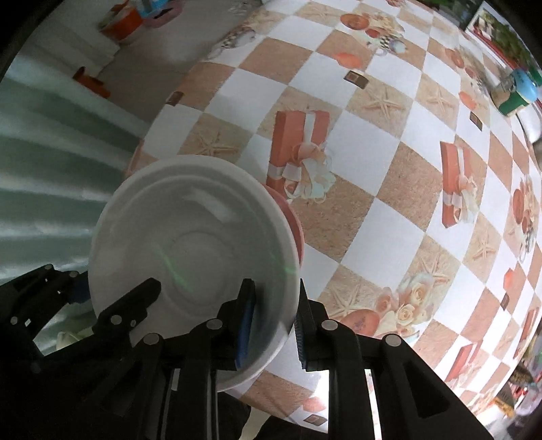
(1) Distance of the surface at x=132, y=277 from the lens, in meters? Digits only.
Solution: 0.123
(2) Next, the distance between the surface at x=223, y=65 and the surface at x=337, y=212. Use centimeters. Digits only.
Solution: 20.5
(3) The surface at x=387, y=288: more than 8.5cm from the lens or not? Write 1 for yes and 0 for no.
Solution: 1
